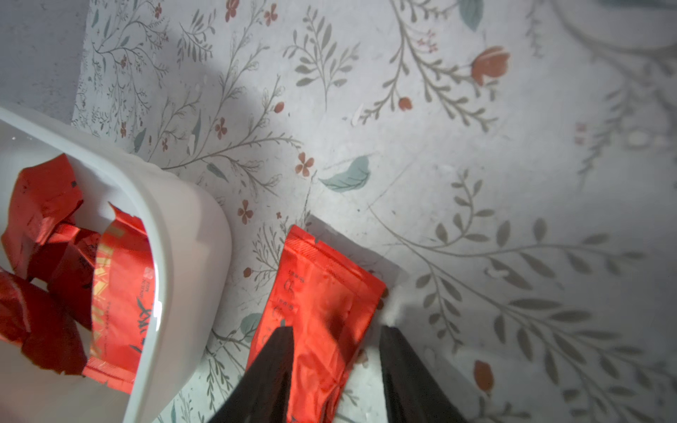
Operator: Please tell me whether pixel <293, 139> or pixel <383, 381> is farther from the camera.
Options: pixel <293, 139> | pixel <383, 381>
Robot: pixel <293, 139>
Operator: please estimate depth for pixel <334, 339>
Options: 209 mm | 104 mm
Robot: 104 mm
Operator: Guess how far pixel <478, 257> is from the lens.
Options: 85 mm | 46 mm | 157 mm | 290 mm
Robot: 85 mm
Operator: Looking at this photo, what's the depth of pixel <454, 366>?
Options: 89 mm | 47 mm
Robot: 89 mm
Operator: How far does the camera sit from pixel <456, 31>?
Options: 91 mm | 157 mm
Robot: 91 mm
